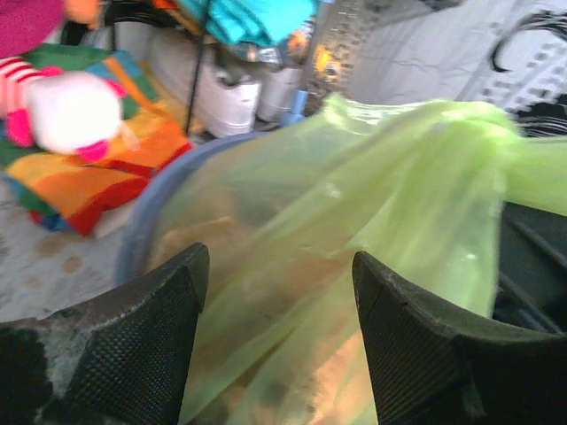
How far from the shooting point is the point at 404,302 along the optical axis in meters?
0.090

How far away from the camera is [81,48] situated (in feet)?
1.800

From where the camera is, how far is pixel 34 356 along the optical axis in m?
0.050

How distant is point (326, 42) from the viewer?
2.897 ft

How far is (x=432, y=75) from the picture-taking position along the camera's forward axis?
2.454 feet

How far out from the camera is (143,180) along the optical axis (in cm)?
48.7

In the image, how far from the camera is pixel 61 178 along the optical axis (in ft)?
1.435

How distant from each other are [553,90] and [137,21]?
76.1 centimetres

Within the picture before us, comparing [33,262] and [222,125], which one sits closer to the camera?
[33,262]

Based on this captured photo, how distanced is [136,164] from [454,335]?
0.512 m

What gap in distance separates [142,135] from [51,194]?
16.6cm

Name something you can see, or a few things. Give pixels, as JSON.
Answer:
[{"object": "bag", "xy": [354, 212]}]

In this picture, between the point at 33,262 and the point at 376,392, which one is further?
the point at 33,262

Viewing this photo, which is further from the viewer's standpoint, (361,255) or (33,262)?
(33,262)

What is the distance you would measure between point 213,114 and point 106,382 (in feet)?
1.820

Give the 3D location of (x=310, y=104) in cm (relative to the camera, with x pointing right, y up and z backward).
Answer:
(6.0, 25.2, -76.7)

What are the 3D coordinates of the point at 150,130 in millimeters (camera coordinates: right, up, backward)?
(-213, 139, -549)

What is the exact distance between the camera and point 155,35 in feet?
2.054
